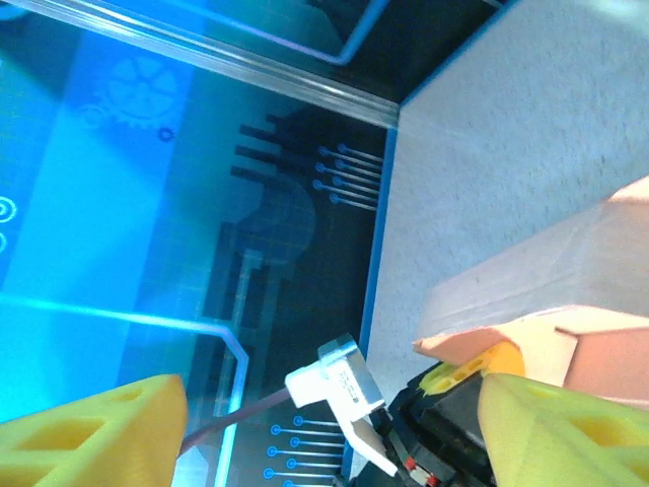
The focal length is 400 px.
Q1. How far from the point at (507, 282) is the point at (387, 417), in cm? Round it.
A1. Roughly 14cm.

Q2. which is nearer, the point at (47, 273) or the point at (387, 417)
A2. The point at (387, 417).

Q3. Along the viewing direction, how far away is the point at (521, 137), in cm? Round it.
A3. Roughly 45cm.

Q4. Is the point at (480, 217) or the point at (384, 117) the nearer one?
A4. The point at (480, 217).

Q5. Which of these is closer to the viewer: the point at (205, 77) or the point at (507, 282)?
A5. The point at (507, 282).

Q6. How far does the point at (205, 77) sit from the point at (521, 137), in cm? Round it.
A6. Roughly 58cm.

